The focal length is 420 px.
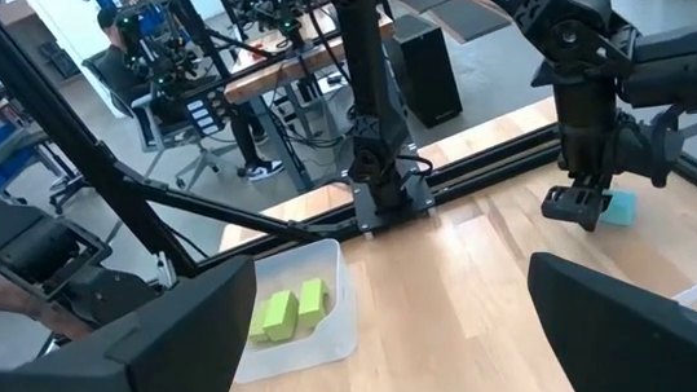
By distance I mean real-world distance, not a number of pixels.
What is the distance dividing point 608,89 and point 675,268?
20.4 cm

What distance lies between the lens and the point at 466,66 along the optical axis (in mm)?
3100

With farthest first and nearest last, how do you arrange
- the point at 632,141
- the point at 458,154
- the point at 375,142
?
the point at 458,154 > the point at 375,142 > the point at 632,141

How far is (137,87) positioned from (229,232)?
1731 mm

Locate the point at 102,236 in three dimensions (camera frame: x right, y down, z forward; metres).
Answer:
(-1.783, 0.291, 3.039)

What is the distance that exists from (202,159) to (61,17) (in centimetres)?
292.4

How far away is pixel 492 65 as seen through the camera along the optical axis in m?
2.956

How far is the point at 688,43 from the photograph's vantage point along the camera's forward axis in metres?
0.347

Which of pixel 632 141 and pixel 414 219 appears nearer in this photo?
pixel 632 141

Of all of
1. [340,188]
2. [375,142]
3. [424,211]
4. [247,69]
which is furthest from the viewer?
[247,69]

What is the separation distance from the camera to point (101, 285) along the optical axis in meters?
0.393

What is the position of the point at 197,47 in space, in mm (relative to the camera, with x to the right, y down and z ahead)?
(-819, -806, 2263)

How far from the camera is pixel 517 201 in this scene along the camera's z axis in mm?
599

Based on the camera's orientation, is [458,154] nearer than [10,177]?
Yes

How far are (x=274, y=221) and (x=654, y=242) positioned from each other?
50.6cm

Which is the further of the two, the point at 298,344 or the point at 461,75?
the point at 461,75

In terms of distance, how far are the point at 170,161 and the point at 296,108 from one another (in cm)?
129.2

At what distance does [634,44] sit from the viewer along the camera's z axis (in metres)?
0.377

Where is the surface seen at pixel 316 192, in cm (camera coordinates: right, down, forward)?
(-6.3, -0.8, 82.3)

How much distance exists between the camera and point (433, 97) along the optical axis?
8.082ft

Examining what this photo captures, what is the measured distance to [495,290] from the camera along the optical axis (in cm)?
49.3

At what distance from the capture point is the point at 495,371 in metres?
0.416

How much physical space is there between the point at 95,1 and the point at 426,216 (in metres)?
5.326
